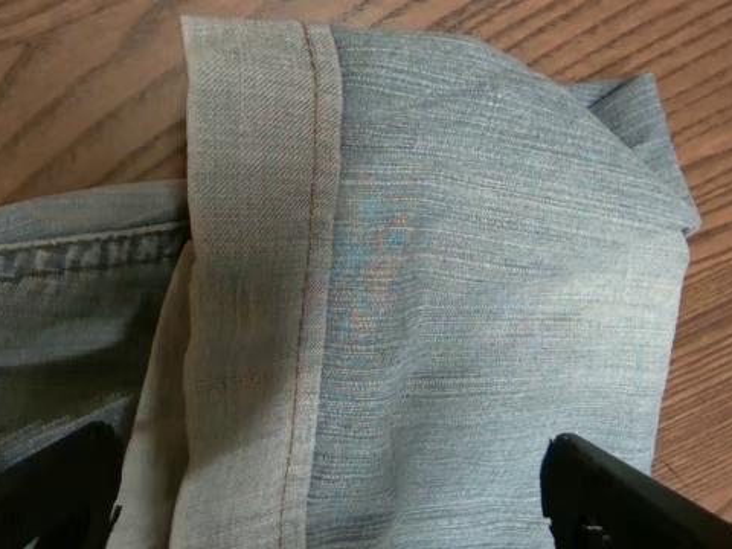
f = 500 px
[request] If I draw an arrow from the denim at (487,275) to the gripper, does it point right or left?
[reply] left
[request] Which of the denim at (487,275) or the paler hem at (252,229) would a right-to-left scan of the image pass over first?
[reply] the denim
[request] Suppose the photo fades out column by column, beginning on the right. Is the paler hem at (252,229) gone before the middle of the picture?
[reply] no
